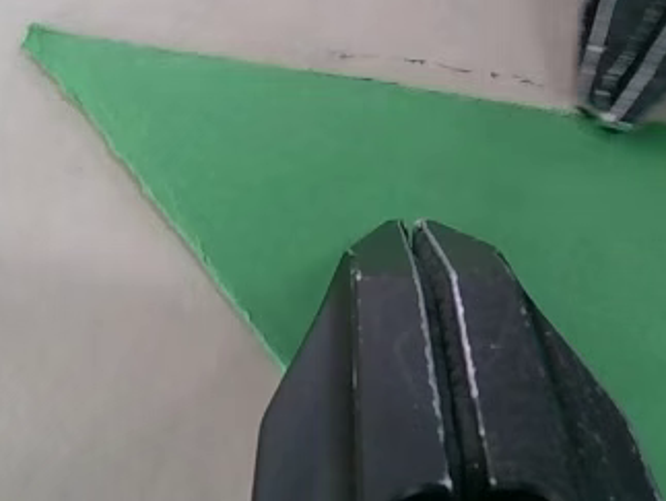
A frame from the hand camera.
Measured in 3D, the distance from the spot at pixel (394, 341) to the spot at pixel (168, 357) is 4.1 centimetres.
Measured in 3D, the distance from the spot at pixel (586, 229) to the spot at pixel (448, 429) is 5.6 centimetres.
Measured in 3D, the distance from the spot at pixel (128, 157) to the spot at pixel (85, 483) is 4.3 centimetres.
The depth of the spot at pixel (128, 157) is 11.0 centimetres.
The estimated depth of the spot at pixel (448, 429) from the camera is 6.1 centimetres.
